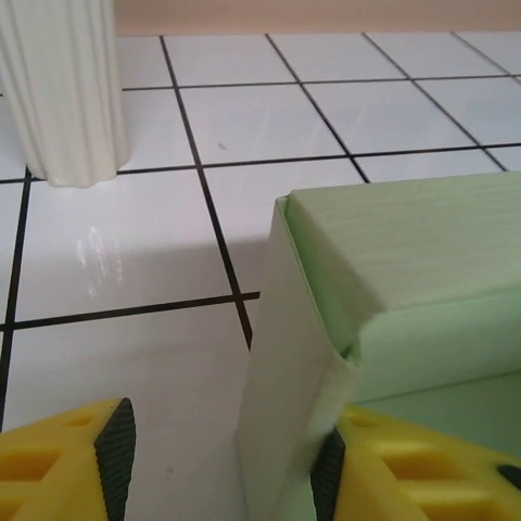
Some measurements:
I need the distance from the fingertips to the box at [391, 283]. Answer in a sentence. The Euclidean distance from the gripper fingertips to the box is 4.9cm.
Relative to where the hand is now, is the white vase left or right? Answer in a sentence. The lateral correction needed for the white vase is to the left.
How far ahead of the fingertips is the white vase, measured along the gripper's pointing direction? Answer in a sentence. The approach-axis offset between the TCP and the white vase is 14.3cm.
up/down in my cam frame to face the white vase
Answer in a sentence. Pointing the TCP at the white vase means moving it in the image up.
